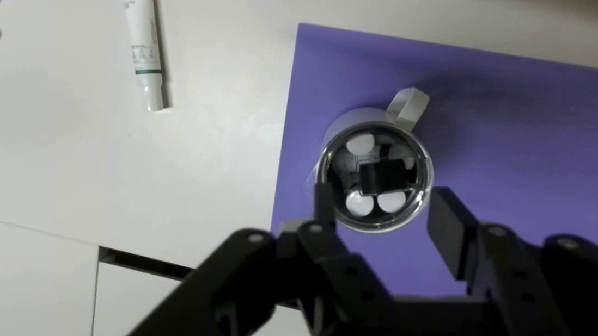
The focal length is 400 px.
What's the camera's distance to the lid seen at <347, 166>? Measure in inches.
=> about 11.8 in
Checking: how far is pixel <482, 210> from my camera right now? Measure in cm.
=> about 38.7 cm
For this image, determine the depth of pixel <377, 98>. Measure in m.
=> about 0.369 m
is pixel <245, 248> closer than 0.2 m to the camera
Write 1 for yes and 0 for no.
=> 1
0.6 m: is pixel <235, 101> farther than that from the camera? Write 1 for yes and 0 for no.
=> 0
